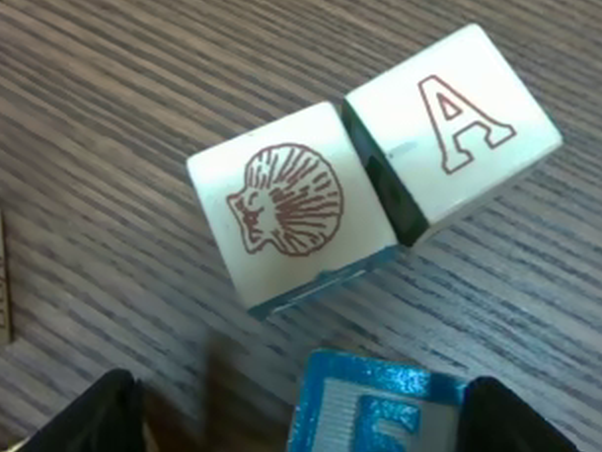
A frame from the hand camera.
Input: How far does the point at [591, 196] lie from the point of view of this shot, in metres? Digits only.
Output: 0.146
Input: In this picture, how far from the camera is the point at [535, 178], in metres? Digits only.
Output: 0.147
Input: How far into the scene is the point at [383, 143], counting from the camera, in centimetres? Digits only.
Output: 11.8
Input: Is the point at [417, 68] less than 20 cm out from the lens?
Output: yes
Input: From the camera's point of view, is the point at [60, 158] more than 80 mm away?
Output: yes
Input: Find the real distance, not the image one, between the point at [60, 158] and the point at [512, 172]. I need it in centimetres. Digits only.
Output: 10.2
